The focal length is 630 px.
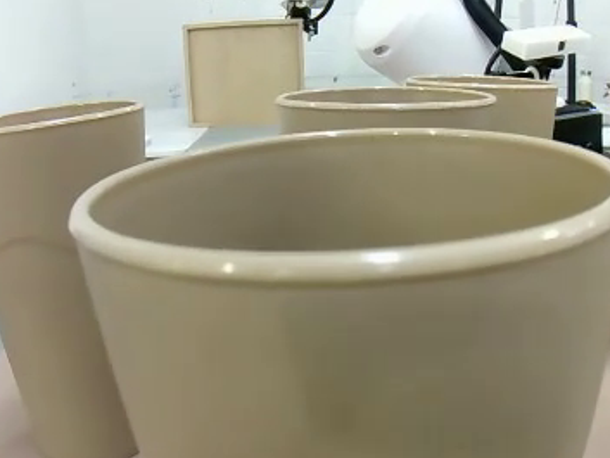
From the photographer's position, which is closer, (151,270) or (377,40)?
(151,270)

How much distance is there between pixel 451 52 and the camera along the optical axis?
0.520 meters

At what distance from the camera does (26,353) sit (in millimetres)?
248

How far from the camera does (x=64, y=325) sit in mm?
243

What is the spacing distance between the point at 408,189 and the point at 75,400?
19.7 cm

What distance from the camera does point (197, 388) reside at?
6.4cm

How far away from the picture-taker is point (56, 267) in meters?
0.233

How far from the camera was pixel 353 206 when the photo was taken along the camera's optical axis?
12.5cm

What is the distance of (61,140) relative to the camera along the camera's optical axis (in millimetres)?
219

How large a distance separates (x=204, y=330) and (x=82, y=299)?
20.2 centimetres

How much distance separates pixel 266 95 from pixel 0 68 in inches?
40.35

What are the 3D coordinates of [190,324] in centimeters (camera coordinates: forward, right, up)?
(6.1, -1.1, -0.9)

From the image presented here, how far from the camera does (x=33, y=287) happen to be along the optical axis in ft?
0.766

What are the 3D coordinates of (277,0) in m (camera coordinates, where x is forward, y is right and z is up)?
(3.125, -0.143, 1.192)

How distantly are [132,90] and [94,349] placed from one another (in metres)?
3.131

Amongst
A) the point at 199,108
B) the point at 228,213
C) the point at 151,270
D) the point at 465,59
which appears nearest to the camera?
the point at 151,270

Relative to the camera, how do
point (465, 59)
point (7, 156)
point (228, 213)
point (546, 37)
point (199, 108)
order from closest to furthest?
point (228, 213) → point (7, 156) → point (546, 37) → point (465, 59) → point (199, 108)

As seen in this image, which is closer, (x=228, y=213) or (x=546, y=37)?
(x=228, y=213)

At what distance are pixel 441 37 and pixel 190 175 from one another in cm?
45.4

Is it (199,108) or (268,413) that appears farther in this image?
(199,108)

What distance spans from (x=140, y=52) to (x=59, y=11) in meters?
0.527

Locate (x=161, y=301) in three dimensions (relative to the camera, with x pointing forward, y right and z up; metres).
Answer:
(0.062, -0.015, -0.007)

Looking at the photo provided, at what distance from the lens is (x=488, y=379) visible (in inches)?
2.40
